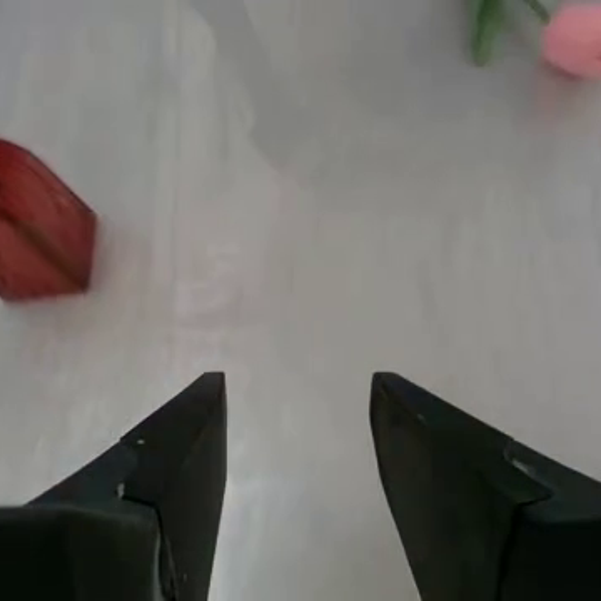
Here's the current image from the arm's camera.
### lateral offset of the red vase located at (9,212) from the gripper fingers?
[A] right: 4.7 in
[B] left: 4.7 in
B

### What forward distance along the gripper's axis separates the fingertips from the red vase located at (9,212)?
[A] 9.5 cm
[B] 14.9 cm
B

